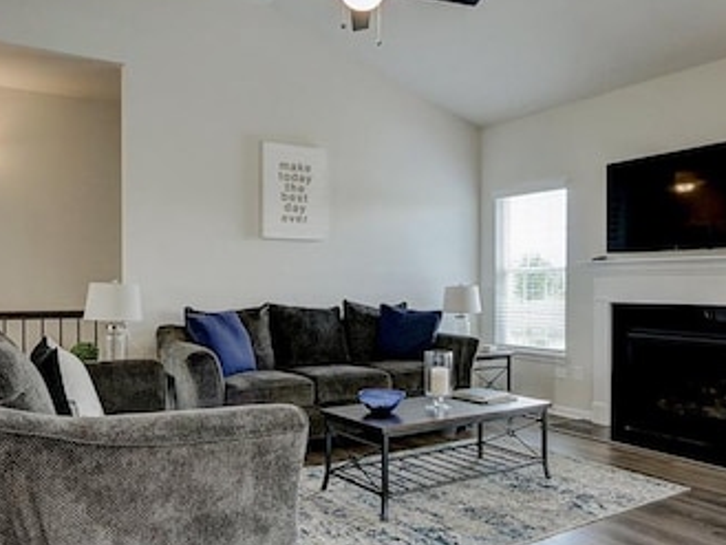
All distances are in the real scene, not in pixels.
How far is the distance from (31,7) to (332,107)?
2295mm

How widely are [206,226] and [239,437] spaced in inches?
137

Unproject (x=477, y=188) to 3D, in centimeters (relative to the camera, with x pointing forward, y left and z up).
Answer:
(673, -116, 83)

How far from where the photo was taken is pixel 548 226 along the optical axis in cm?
603

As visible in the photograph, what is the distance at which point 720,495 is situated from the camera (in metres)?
3.55

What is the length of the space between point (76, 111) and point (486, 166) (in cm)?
370

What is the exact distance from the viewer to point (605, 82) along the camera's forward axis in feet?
17.3

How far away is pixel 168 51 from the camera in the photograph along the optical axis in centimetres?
514

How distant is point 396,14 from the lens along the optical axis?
5.18 metres

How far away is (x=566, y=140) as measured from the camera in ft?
19.0

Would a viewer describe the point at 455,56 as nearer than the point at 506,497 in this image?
No

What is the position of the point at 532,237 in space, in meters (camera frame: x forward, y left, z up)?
(6.21, -1.59, 0.32)

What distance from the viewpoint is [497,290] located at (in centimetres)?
656

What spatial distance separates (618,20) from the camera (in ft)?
14.7

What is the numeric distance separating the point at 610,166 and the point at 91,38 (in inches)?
155

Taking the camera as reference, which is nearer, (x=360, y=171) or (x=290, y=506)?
(x=290, y=506)

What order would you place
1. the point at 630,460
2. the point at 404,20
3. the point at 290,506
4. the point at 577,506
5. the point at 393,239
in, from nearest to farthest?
the point at 290,506
the point at 577,506
the point at 630,460
the point at 404,20
the point at 393,239

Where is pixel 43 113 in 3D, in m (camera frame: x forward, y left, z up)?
(5.68, 2.57, 1.27)

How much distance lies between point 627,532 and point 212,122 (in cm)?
407

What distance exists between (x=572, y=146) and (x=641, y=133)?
2.19 feet

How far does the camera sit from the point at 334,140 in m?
5.88

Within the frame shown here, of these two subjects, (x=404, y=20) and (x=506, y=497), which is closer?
(x=506, y=497)

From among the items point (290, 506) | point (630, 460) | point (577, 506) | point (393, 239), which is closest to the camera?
point (290, 506)
